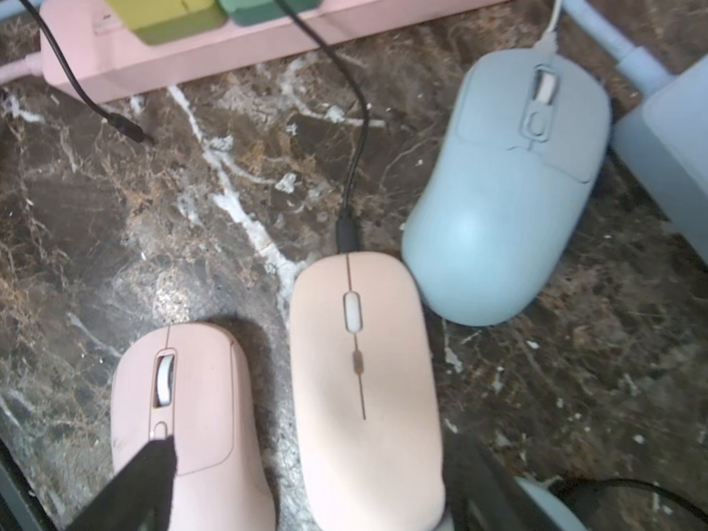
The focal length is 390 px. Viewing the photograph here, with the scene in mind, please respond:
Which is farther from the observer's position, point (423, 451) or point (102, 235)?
point (102, 235)

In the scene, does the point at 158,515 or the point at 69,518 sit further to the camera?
the point at 69,518

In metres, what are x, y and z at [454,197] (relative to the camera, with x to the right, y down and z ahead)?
(0.037, -0.025, 0.152)

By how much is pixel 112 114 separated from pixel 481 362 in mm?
214

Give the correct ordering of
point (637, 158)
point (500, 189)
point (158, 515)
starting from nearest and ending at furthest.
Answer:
point (158, 515), point (500, 189), point (637, 158)

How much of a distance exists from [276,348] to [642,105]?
174 mm

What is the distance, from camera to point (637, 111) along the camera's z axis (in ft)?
0.521

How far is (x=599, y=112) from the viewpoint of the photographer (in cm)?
15.8

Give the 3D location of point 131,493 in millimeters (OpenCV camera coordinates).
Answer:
(-43, 40, 72)

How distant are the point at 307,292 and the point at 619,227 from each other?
137 millimetres

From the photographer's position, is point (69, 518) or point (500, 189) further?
point (69, 518)

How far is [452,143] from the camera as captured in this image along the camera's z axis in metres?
0.155

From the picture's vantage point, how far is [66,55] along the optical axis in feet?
0.530

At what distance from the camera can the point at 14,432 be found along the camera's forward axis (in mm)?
184

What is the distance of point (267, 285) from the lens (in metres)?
0.183

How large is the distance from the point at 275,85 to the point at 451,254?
0.116 metres

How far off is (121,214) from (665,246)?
0.825 feet

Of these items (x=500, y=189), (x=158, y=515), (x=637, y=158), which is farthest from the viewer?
(x=637, y=158)

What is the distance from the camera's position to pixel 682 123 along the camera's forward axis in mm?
154

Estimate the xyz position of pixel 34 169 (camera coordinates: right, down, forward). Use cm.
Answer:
(-17.5, -4.9, 18.9)

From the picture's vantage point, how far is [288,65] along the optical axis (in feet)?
0.613

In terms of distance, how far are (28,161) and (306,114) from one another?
6.12 inches

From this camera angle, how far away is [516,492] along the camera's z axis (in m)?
0.079
